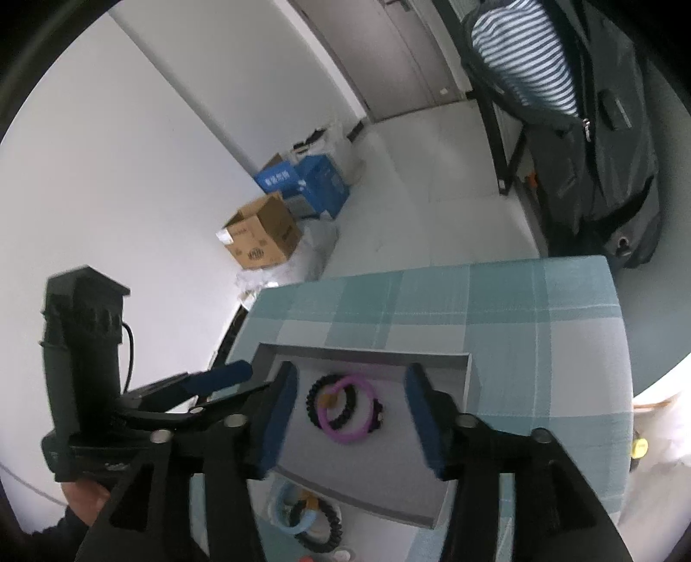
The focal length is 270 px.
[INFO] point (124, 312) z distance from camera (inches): 27.0
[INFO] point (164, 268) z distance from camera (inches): 32.2
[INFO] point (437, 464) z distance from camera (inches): 2.6
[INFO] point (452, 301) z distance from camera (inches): 8.9
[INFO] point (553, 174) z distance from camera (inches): 8.2
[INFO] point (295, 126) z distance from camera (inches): 53.9
